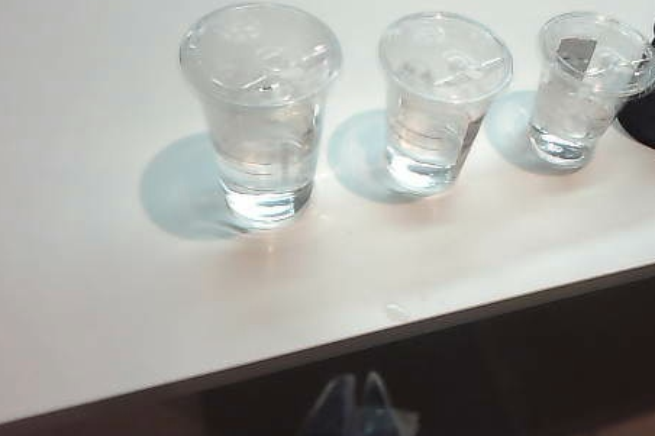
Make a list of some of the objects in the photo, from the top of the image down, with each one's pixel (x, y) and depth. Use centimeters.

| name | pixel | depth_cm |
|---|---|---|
| clear plastic cup | [444, 71] | 45.2 |
| clear plastic cup | [261, 74] | 39.4 |

